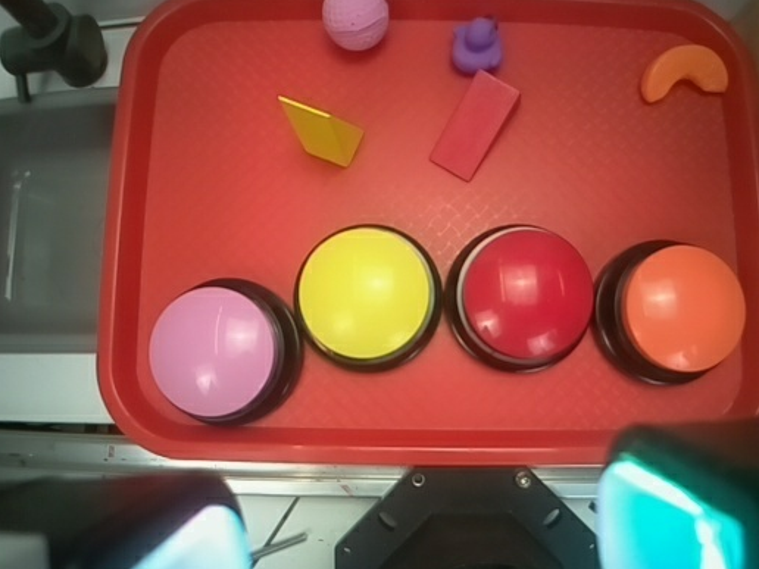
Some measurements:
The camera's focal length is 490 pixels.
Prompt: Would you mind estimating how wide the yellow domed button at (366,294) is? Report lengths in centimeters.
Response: Approximately 7.8 centimeters

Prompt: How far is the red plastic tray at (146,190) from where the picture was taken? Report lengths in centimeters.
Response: Approximately 29.7 centimeters

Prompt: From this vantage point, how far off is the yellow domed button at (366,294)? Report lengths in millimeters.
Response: Approximately 261 millimeters

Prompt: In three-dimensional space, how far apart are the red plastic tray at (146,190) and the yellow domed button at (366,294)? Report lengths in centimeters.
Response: Approximately 16.4 centimeters

